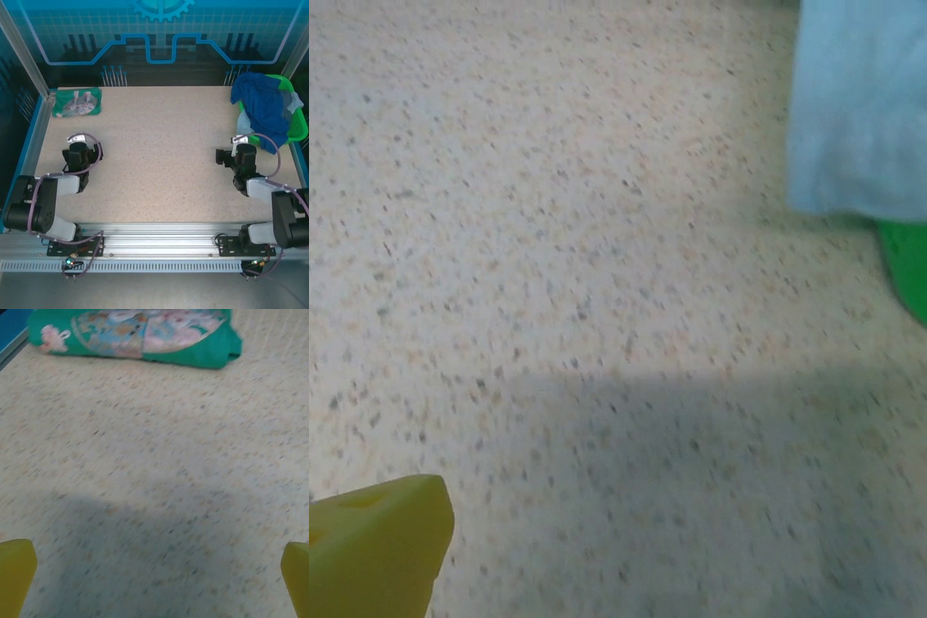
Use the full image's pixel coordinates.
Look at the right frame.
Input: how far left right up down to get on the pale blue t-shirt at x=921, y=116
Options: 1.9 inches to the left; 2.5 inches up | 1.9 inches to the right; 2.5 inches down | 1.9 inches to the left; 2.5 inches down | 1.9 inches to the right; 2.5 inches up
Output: 1.9 inches to the right; 2.5 inches up
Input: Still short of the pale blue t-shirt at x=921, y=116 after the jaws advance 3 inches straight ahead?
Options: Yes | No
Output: No
